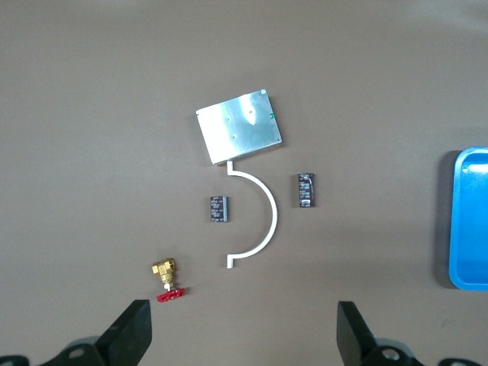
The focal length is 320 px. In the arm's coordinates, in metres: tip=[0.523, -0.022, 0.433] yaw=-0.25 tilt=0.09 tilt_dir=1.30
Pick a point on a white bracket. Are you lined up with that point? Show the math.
White bracket: at (231, 171)
Where the gripper would land: (258, 231)
Error right in the image: about -0.047 m
Error up in the image: about 0.113 m
Image right, in the arm's axes = (cos(yaw), sin(yaw)) = (cos(-0.25), sin(-0.25)) = (0.969, -0.247)
Image up, in the arm's axes = (-sin(yaw), cos(yaw)) = (0.247, 0.969)
Move = error right * image right + error up * image up = -0.047 * (0.969, -0.247) + 0.113 * (0.247, 0.969) = (-0.018, 0.121) m
Goal = tip + move = (0.523, -0.022) + (-0.018, 0.121) = (0.505, 0.099) m
Length of the move = sqrt((-0.018)^2 + 0.121^2) = 0.122 m
Lined up (within 0.02 m)? 0.122 >= 0.02, so no
